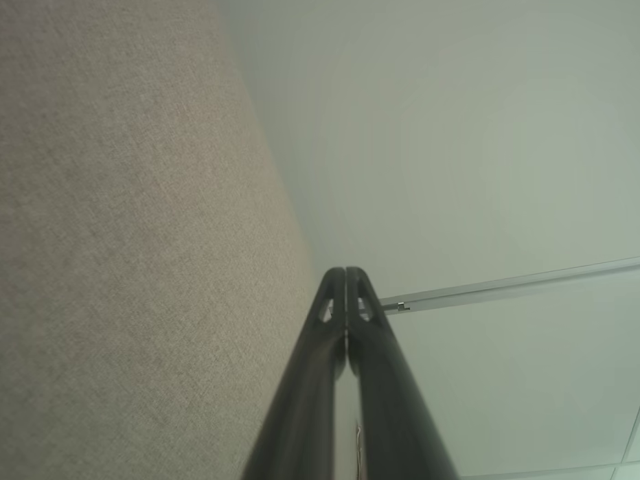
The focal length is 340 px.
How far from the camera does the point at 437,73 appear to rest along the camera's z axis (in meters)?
0.628

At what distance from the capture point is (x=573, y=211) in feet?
2.326

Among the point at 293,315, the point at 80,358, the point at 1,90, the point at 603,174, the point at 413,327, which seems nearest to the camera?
the point at 1,90

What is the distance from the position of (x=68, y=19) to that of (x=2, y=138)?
0.246 feet

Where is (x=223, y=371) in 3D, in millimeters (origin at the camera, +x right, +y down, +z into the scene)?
(-66, 90, 242)

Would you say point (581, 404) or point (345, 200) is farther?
point (581, 404)

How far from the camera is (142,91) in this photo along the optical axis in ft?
0.678

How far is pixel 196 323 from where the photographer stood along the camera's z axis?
22.4cm

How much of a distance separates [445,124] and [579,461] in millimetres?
1389

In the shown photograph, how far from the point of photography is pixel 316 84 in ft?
2.239

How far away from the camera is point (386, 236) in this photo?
0.849 metres

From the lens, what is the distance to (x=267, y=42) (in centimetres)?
65.6

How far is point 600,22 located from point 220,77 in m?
0.659

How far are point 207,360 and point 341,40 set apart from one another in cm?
61.9

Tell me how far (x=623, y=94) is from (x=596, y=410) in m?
0.996

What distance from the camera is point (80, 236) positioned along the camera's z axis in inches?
6.29

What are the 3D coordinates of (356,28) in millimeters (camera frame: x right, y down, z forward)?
(66, -394, 614)

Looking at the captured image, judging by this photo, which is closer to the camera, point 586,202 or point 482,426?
point 586,202

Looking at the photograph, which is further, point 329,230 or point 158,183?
point 329,230

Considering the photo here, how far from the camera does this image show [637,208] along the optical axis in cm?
66.9

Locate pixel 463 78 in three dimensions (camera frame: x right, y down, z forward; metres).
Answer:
(0.276, -0.312, 0.624)

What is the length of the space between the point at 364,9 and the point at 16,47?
60.2 centimetres

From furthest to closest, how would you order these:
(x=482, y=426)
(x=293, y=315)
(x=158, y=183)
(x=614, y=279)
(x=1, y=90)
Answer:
1. (x=482, y=426)
2. (x=614, y=279)
3. (x=293, y=315)
4. (x=158, y=183)
5. (x=1, y=90)
